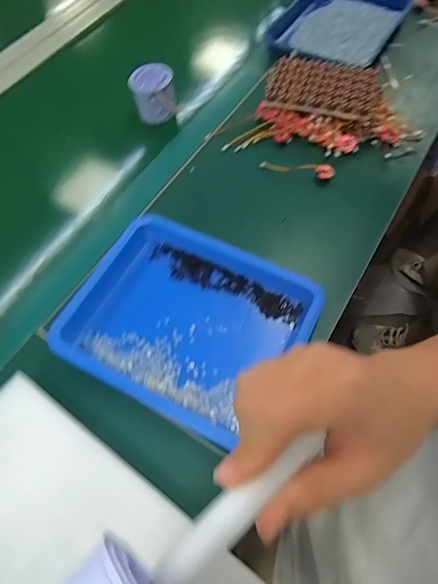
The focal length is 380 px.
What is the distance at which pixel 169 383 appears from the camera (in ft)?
1.146

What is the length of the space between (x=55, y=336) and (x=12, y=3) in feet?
4.180

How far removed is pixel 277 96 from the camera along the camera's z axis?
19.17 inches

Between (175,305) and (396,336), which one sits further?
(396,336)

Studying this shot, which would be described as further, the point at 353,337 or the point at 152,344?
the point at 353,337

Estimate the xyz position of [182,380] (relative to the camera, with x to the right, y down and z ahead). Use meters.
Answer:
(-0.034, 0.081, 0.351)

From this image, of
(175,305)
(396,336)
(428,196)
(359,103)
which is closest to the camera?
(175,305)

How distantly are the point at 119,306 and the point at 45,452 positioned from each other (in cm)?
19.6

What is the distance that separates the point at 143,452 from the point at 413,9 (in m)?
0.769

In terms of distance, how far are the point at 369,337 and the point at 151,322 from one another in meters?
0.879

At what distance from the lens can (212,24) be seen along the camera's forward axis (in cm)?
134.3

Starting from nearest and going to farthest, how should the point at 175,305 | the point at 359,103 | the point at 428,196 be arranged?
1. the point at 175,305
2. the point at 359,103
3. the point at 428,196

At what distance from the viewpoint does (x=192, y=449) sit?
0.340 m

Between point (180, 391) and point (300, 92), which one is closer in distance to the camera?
point (180, 391)

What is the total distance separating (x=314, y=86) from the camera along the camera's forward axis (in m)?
0.488

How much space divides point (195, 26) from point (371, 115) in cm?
119.4

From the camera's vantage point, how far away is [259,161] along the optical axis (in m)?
0.491

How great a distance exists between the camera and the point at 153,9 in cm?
130.2

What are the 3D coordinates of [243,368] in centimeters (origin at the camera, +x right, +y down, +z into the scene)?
(2.3, 7.1, 35.7)

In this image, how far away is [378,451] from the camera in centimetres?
17.0

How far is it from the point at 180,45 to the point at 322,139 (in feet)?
4.058

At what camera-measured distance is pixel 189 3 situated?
1296 millimetres

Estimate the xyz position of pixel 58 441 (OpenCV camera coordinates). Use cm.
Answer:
(-18.7, 17.5, 44.6)
